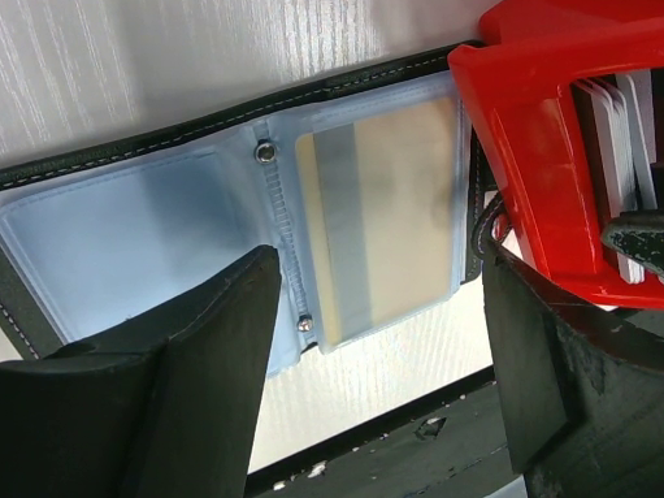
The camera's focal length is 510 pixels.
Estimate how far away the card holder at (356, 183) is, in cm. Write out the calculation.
Physical span ≈ 14.4 cm
Edge pixels: (37, 307), (480, 182)
Apparent span = √((480 − 37)² + (307 − 182)²) = 460 px
Depth = focal length × physical span / apparent span = 510 × 14.4 / 460 = 16.0 cm
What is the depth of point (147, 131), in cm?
13.2
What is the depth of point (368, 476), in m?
0.262
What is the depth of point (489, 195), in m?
0.195
